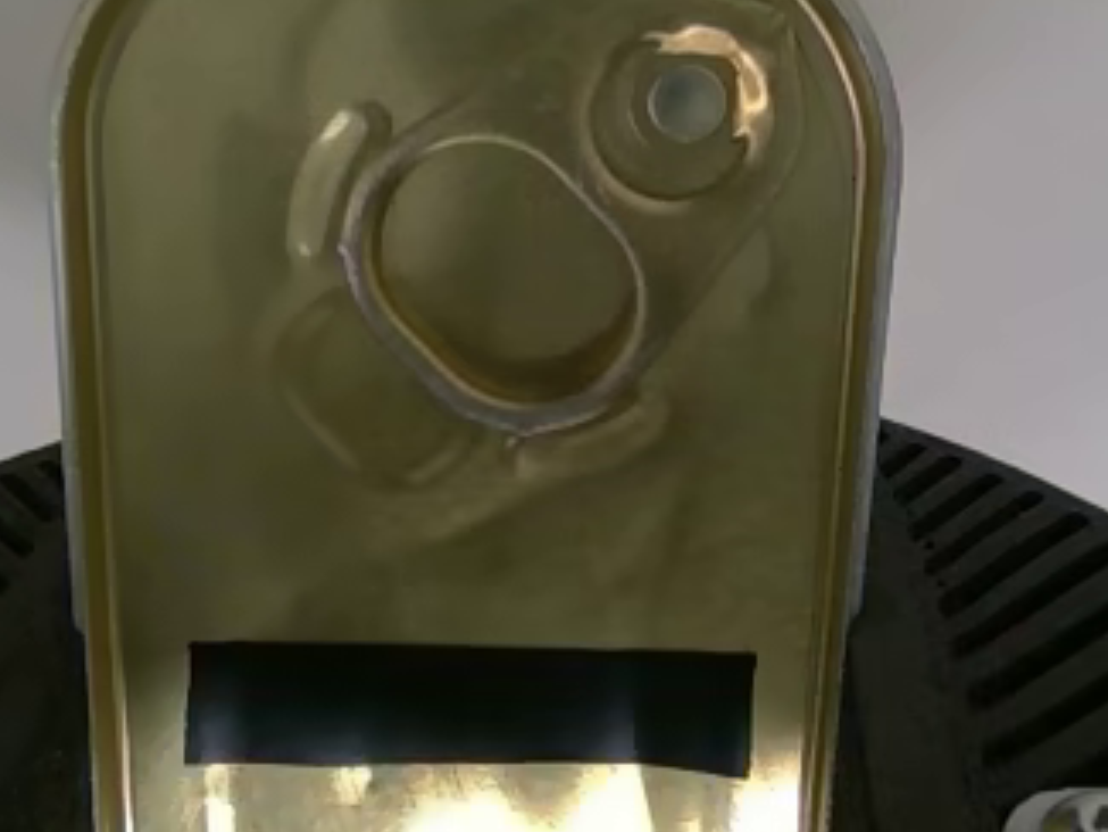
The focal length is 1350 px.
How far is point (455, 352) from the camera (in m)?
0.09
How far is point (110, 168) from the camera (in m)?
0.08
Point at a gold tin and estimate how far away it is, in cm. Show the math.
Location: (513, 540)
Opposite edges: (73, 530), (864, 530)
Size in pixels = 864 − 73 = 791 px
True size ≈ 5.3 cm
Depth = focal length × true size / size in pixels = 1350 × 5.3 / 791 = 9.0 cm
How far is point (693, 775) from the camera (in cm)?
9.2
